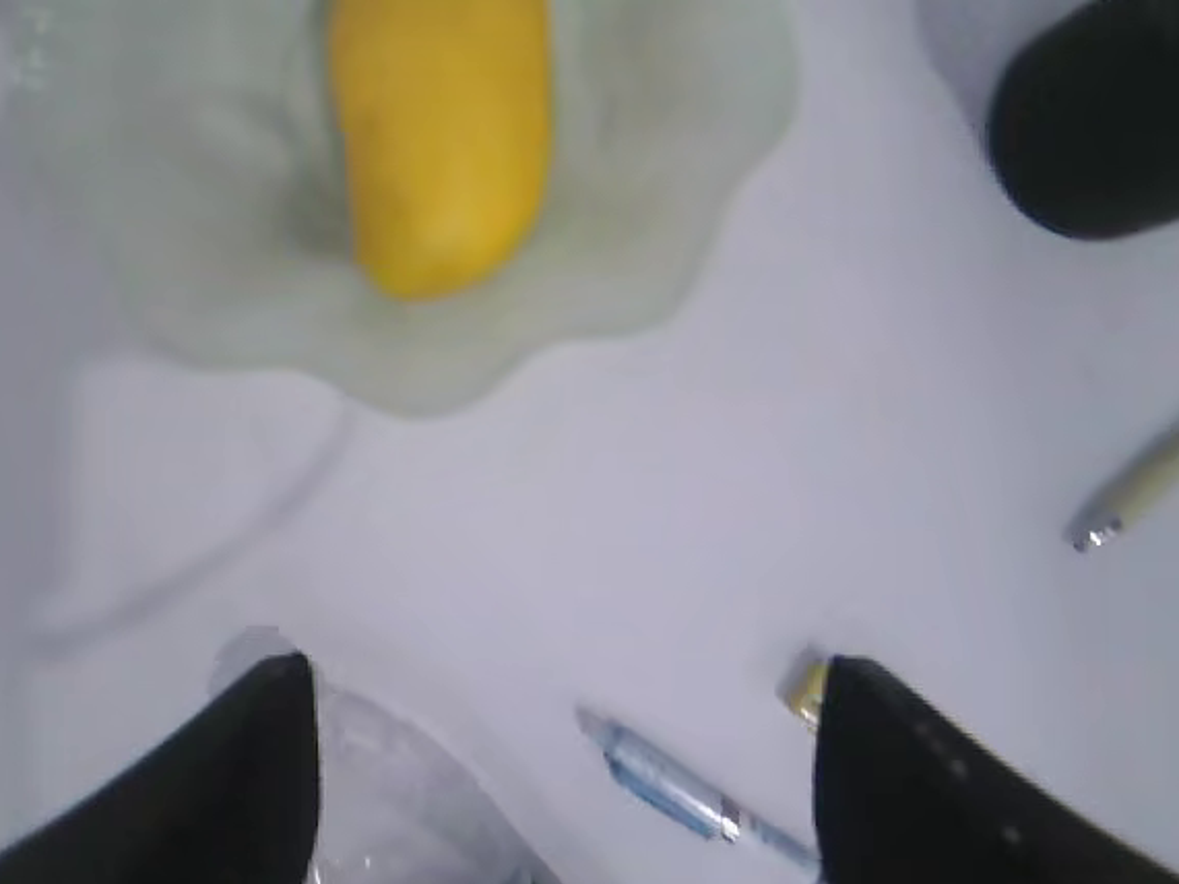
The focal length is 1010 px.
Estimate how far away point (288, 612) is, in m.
0.334
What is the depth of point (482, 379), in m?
0.337
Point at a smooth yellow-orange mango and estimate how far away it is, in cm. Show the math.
Pixel: (440, 81)
Edge pixels: (345, 149), (550, 149)
Size in the image = 550 - 345 = 205 px
Real size ~ 5.9 cm
Distance from the camera = focal length * real size / size in the image = 1010 * 5.9 / 205 = 29.1 cm
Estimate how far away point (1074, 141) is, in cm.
31.4
